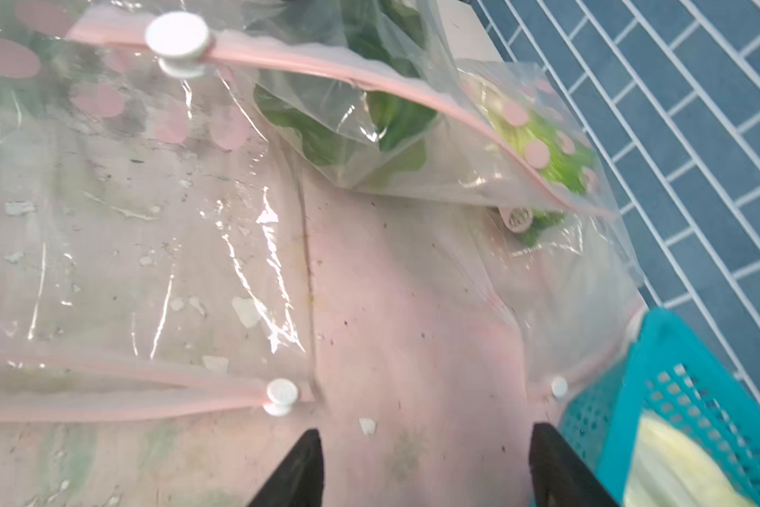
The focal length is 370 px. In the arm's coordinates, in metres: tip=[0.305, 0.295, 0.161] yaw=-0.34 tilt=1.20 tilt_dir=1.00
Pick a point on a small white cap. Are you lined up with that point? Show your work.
Small white cap: pixel (281, 391)
Where the gripper would land if lowered straight down: (284, 492)
Error right in the picture: about -0.014 m
Error up in the picture: about 0.045 m
Picture right, in the arm's axes = (cos(yaw), sin(yaw)) = (cos(-0.34), sin(-0.34)) = (0.943, -0.333)
Picture up, in the arm's axes = (-sin(yaw), cos(yaw)) = (0.333, 0.943)
Move = error right * picture right + error up * picture up = -0.014 * (0.943, -0.333) + 0.045 * (0.333, 0.943) = (0.002, 0.047) m
New position = tip + move = (0.305, 0.295) + (0.002, 0.047) = (0.307, 0.342) m
Length of the move = sqrt(0.002^2 + 0.047^2) = 0.047 m
Lined up (within 0.02 m)? 0.047 >= 0.02, so no
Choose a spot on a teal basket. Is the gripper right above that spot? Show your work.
Teal basket: pixel (672, 379)
Where the gripper would land if lowered straight down: (284, 492)
Error right in the picture: about 0.252 m
Error up in the picture: about 0.072 m
Picture right, in the arm's axes = (cos(yaw), sin(yaw)) = (cos(-0.34), sin(-0.34)) = (0.943, -0.333)
Picture up, in the arm's axes = (-sin(yaw), cos(yaw)) = (0.333, 0.943)
Move = error right * picture right + error up * picture up = 0.252 * (0.943, -0.333) + 0.072 * (0.333, 0.943) = (0.262, -0.016) m
New position = tip + move = (0.305, 0.295) + (0.262, -0.016) = (0.567, 0.279) m
Length of the move = sqrt(0.262^2 + (-0.016)^2) = 0.262 m
Lined up (within 0.02 m)? 0.262 >= 0.02, so no
